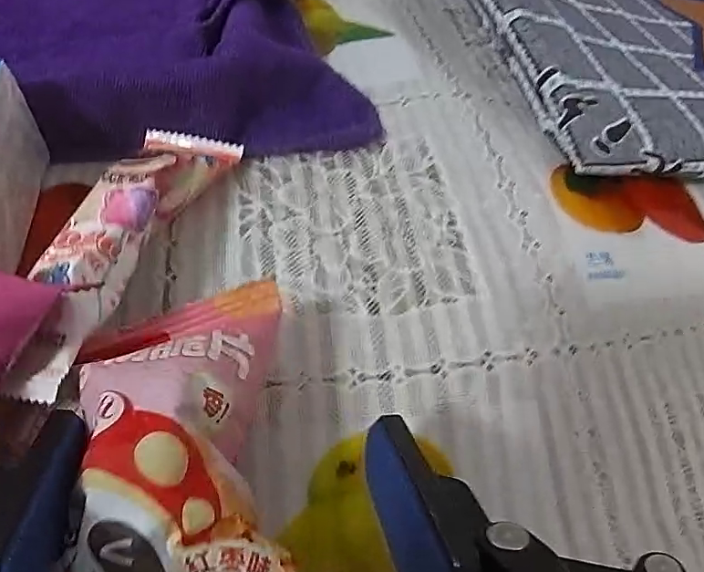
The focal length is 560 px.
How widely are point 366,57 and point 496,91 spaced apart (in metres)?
0.062

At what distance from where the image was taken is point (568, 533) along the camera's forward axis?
13.5cm

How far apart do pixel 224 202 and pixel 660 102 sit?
0.637 ft

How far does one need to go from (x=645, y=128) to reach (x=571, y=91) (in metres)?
0.035

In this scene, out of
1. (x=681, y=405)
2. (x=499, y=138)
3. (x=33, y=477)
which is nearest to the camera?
(x=33, y=477)

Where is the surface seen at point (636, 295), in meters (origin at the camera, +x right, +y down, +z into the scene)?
(0.102, 0.003, 0.182)

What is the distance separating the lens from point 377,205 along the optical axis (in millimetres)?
197

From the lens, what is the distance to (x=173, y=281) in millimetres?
172

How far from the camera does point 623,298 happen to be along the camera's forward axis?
0.592 feet

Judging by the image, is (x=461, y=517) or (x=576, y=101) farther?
(x=576, y=101)

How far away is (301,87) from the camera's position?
0.206 m

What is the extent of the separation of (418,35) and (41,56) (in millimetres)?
195

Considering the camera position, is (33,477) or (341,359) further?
(341,359)

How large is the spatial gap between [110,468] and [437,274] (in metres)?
0.124

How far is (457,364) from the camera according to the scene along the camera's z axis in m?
0.163

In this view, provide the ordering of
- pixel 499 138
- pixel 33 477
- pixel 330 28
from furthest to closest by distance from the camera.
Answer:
pixel 330 28
pixel 499 138
pixel 33 477

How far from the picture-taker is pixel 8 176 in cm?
16.1

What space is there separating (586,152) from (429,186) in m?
0.063

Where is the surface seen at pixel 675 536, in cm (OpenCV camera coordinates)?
(9.9, 7.1, 13.4)

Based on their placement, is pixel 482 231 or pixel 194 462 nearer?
pixel 194 462

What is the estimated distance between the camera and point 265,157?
208 mm

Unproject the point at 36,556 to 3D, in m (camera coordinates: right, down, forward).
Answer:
(-0.045, 0.041, 0.067)

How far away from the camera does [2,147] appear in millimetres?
155
